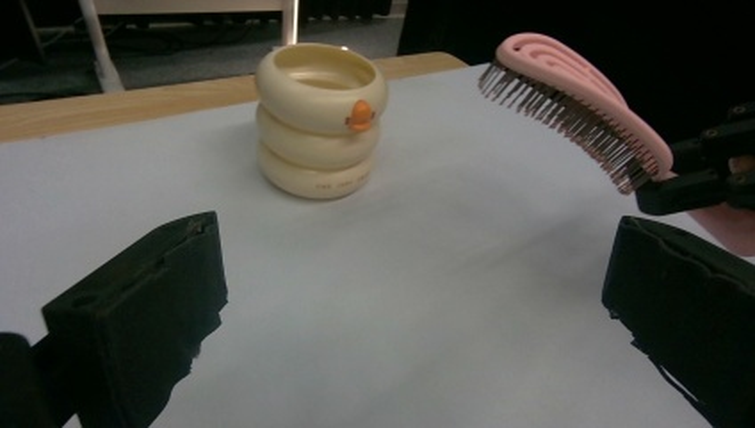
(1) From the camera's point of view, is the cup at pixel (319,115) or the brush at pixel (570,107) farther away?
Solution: The cup.
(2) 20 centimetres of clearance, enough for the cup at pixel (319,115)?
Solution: Yes.
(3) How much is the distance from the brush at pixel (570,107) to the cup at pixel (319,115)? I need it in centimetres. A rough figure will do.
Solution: Best guess: 16 centimetres.
